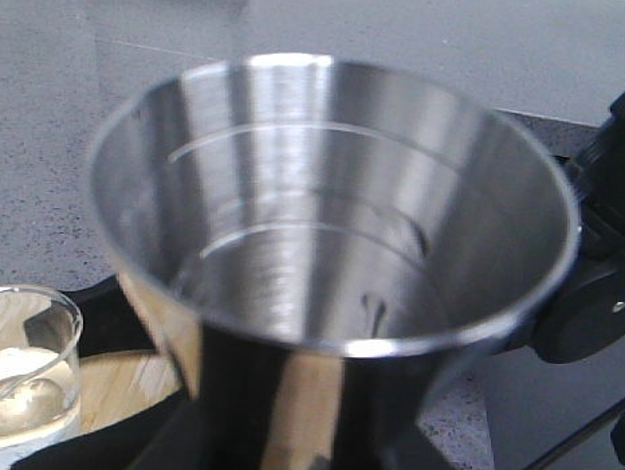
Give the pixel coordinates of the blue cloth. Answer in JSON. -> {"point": null}
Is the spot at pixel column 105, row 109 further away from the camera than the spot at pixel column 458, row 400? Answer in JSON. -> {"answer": true}
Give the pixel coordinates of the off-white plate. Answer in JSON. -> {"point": null}
